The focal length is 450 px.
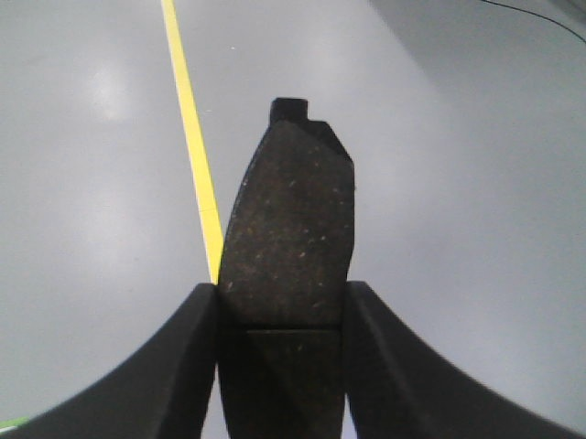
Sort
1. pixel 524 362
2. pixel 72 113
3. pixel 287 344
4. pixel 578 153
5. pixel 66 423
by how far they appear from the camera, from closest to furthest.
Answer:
pixel 66 423 → pixel 287 344 → pixel 524 362 → pixel 578 153 → pixel 72 113

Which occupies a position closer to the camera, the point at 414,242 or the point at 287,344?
the point at 287,344

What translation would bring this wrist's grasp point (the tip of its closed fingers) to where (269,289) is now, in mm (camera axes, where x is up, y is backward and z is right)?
(6, -4, -4)

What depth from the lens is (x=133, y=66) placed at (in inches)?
76.95

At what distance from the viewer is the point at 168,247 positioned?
4.357 feet

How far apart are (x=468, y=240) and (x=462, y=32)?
1229 millimetres

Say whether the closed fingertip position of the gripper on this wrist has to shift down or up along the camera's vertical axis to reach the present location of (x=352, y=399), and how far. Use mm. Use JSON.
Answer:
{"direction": "down", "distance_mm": 19}

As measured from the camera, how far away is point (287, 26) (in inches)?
85.43

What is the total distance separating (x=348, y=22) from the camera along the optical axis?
7.205 ft

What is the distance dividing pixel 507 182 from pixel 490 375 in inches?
26.51

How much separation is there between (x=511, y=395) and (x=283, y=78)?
1.38m

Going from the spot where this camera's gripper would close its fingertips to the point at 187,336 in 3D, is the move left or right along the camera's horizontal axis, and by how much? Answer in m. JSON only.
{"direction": "left", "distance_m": 0.019}

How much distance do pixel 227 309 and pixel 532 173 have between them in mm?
1641

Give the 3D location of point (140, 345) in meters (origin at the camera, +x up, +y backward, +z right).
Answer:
(-0.361, -1.134, -0.353)

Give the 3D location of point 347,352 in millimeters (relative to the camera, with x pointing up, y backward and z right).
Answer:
(-38, -114, 16)

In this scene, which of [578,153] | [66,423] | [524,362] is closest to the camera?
[66,423]

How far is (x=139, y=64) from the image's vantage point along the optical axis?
1959 mm

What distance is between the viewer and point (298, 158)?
134 mm

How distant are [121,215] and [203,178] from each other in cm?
28.5

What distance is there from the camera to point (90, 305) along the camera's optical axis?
3.963 feet

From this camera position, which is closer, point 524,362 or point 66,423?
point 66,423

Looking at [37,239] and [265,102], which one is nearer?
[37,239]

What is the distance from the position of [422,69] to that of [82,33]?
1569 millimetres

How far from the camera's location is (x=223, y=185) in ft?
4.91

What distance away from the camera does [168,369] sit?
7.7 cm

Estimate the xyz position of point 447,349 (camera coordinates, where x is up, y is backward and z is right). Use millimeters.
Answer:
(-372, -1134, 413)

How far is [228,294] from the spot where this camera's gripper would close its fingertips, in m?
0.02
